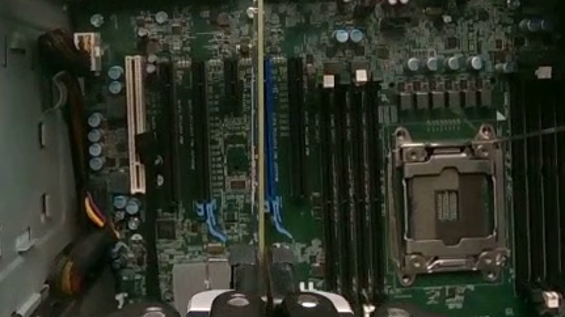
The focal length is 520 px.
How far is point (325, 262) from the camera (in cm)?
33.0
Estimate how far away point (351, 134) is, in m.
0.330
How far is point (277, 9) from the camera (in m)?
0.332
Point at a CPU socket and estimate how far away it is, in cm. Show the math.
Position in the image: (446, 185)
Edges: (443, 143), (450, 271)
Span in the image = √((450 - 443)² + (271 - 143)²) = 128 px
Physical span ≈ 8.2 cm
Distance = focal length · physical span / span in the image = 520 · 8.2 / 128 = 33.3 cm
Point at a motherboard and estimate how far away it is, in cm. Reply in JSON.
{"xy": [422, 165], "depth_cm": 32.7}
